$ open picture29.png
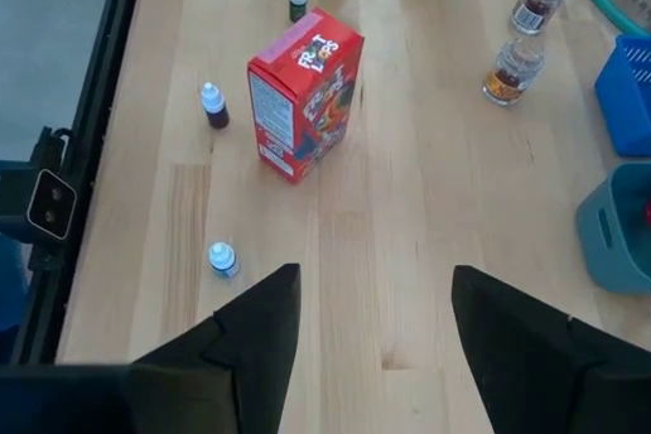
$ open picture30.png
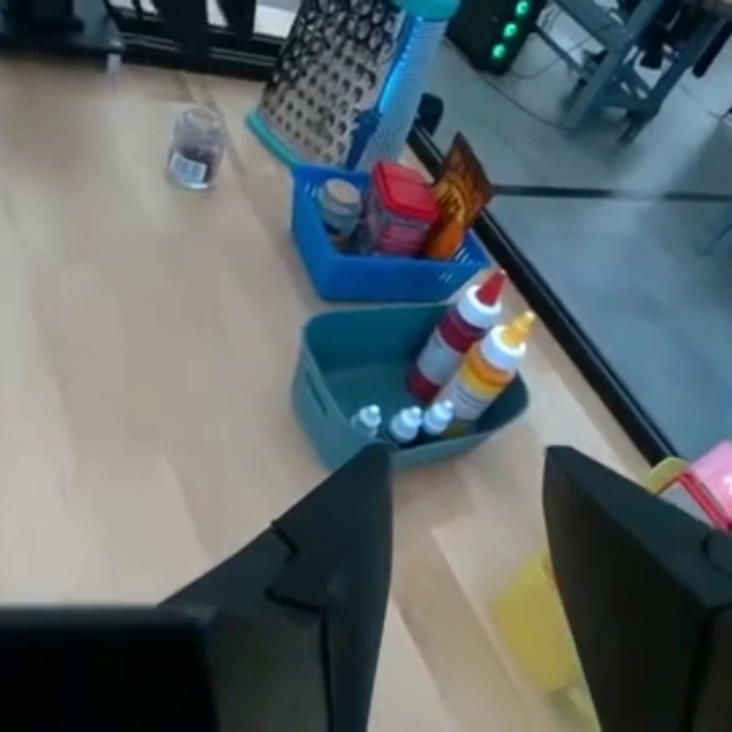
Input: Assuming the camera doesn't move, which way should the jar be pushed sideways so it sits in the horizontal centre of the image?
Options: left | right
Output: right
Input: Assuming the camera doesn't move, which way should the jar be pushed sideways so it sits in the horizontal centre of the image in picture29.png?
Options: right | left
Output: left
